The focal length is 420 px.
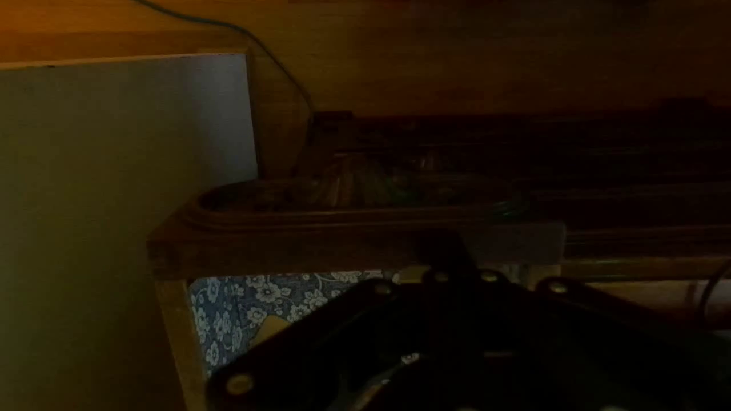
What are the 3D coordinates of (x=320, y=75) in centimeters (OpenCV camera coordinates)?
(-11.7, -32.7, 103.1)

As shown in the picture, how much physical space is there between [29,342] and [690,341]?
0.45m

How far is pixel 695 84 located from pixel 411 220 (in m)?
1.26

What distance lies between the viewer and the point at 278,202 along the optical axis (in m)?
0.19

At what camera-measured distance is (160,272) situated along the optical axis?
17.2 centimetres

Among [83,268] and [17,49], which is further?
[17,49]

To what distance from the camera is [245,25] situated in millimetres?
984

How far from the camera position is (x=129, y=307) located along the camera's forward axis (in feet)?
1.65

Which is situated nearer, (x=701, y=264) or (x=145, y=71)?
(x=701, y=264)

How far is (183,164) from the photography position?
654mm

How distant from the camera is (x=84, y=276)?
0.42 m

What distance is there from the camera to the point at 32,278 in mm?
354

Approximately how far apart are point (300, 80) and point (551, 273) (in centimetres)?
95.2

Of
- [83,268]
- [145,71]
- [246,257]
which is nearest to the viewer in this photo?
[246,257]

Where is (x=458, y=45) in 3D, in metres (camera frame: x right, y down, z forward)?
(0.220, -0.395, 1.020)

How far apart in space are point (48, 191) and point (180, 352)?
27.9 cm

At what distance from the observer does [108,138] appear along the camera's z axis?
46.0 centimetres

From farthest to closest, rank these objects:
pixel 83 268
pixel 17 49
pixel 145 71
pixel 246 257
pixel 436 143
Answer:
pixel 17 49
pixel 436 143
pixel 145 71
pixel 83 268
pixel 246 257

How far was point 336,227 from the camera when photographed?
17.0 cm

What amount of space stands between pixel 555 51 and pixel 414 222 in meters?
1.05

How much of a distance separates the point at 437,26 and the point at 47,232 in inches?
35.34

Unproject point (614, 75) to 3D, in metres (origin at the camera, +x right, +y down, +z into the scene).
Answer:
(0.622, -0.336, 1.059)

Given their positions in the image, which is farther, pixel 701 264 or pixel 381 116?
pixel 381 116
